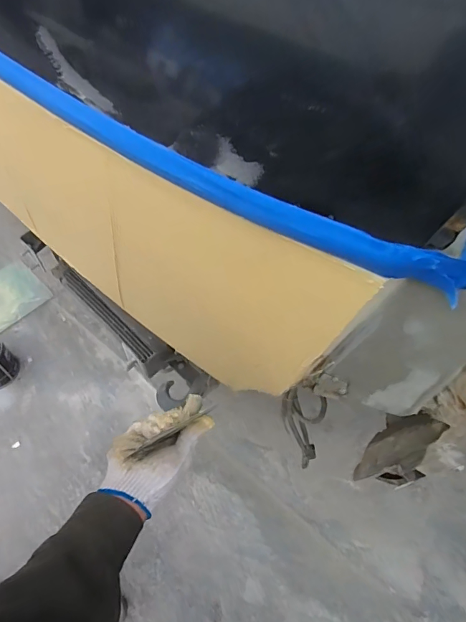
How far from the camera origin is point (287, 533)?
1181 mm

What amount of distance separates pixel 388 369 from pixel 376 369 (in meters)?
0.012

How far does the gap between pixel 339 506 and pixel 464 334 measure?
111.9 centimetres

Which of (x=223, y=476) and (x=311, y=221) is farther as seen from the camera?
(x=223, y=476)

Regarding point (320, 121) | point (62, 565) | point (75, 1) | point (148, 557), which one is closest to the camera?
point (320, 121)

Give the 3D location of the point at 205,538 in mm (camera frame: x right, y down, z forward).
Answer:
(-81, 662, 1168)

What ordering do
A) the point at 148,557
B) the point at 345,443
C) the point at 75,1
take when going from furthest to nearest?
the point at 345,443
the point at 148,557
the point at 75,1

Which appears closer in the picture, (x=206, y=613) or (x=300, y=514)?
(x=206, y=613)

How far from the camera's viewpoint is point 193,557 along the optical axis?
1.135 metres

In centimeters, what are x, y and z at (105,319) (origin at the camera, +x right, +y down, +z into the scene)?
(-33.4, 2.3, 107.1)

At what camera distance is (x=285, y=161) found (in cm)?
25.3

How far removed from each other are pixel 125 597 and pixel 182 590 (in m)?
0.156

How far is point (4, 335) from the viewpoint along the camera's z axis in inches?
60.96

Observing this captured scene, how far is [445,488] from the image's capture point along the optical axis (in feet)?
4.088

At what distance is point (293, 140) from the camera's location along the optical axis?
0.808 ft

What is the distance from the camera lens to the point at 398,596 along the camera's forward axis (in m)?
1.102

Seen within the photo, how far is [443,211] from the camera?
221 millimetres

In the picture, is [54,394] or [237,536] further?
[54,394]

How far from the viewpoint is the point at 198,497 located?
4.021 ft

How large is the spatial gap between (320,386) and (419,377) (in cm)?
10.5

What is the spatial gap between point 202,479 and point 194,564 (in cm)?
23.0

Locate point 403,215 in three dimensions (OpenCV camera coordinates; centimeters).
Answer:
(9.2, -5.1, 23.1)

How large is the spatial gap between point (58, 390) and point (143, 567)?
2.159 feet
